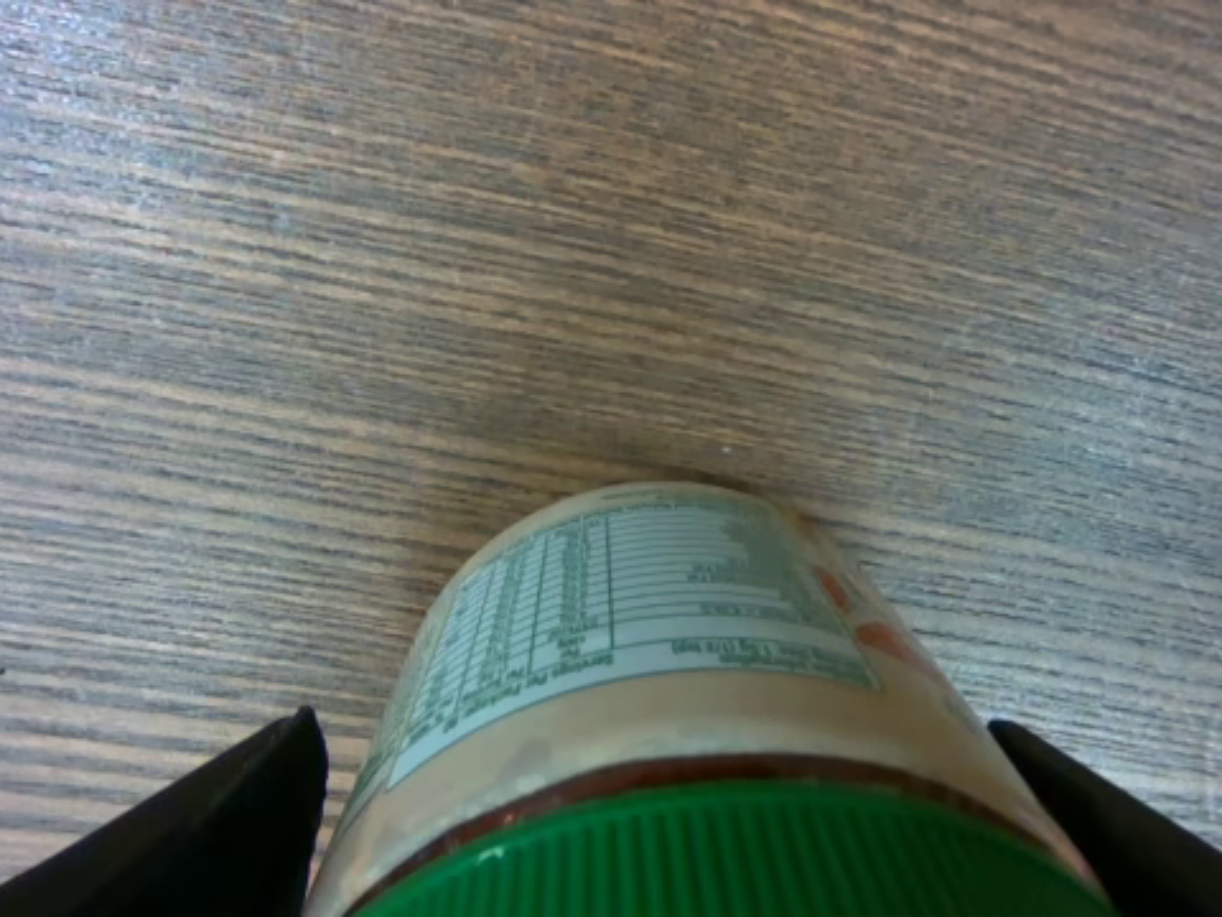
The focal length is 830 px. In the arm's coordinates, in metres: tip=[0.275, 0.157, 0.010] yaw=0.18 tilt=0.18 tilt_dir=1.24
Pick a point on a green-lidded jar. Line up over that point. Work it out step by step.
Green-lidded jar: at (683, 739)
Where the gripper would land: (634, 662)
Gap right in the image ≈ -0.001 m
Gap up in the image ≈ 0.025 m, ignoring height (the point only appears below the landing spot because of the viewpoint)
Image right, in the arm's axes = (cos(yaw), sin(yaw)) = (cos(0.18), sin(0.18)) = (0.984, 0.179)
Image up, in the arm's axes = (-sin(yaw), cos(yaw)) = (-0.179, 0.984)
Move = gap right * image right + gap up * image up = -0.001 * (0.984, 0.179) + 0.025 * (-0.179, 0.984) = (-0.005, 0.024) m
New position = tip + move = (0.275, 0.157) + (-0.005, 0.024) = (0.270, 0.181) m
Distance to move = sqrt((-0.005)^2 + 0.024^2) = 0.025 m
Lined up before moving (within 0.02 m)? 0.025 >= 0.02, so no
